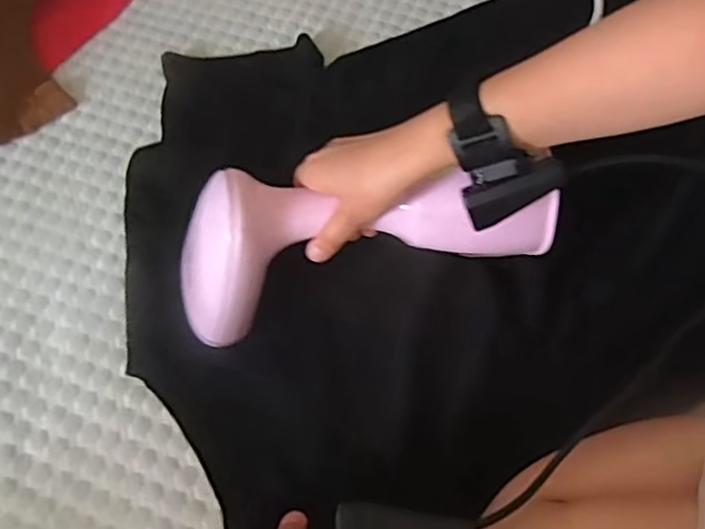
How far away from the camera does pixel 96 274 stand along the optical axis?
22.40 inches

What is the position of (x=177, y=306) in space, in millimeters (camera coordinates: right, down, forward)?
(-130, 30, 524)

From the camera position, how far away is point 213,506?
18.72 inches

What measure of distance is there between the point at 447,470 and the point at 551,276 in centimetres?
16.1

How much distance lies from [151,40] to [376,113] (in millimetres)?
254

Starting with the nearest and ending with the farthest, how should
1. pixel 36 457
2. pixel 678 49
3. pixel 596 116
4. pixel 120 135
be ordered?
1. pixel 678 49
2. pixel 596 116
3. pixel 36 457
4. pixel 120 135

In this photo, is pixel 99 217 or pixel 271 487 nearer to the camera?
pixel 271 487

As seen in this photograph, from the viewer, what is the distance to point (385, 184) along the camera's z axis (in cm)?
40.6

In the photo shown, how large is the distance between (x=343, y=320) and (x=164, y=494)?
17.0 cm

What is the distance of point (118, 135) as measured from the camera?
2.074 feet

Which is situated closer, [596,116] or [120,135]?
[596,116]

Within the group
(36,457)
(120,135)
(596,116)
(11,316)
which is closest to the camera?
(596,116)

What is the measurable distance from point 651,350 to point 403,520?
0.235 m

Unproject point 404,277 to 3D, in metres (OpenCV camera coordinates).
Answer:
(0.042, 0.009, 0.483)

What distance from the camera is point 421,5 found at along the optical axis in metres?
0.660

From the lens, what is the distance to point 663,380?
17.67 inches

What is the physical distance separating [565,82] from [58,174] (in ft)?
1.538

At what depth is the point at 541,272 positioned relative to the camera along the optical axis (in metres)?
0.479

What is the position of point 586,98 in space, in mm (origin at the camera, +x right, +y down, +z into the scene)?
(133, -95, 342)

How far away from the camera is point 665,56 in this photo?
0.313m

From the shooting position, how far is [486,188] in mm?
405

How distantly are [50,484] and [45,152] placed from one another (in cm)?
29.5

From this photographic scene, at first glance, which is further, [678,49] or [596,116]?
[596,116]
